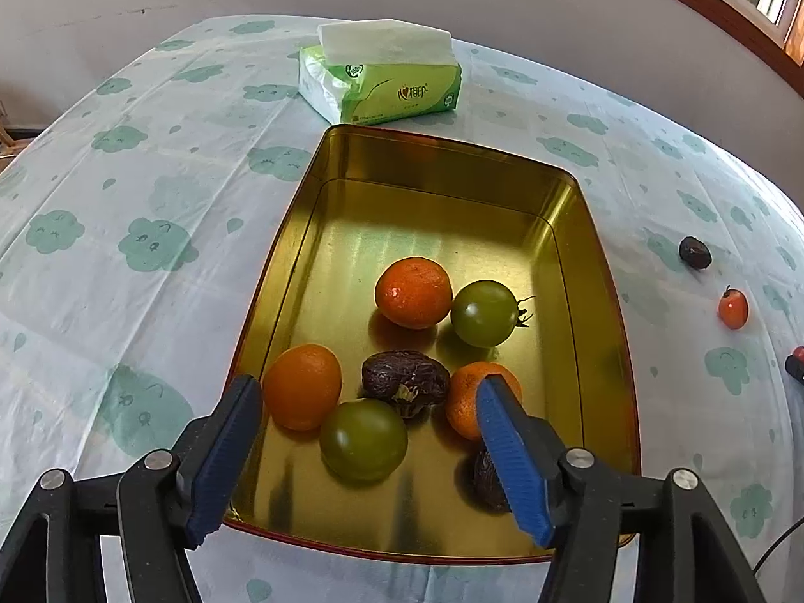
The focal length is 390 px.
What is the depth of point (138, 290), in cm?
21.5
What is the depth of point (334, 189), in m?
0.28
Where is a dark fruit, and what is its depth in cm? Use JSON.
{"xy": [405, 379], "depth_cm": 16.2}
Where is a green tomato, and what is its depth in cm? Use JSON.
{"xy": [363, 440], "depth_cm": 14.8}
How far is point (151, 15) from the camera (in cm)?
76.6
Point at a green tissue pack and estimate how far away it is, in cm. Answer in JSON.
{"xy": [384, 88], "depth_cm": 31.0}
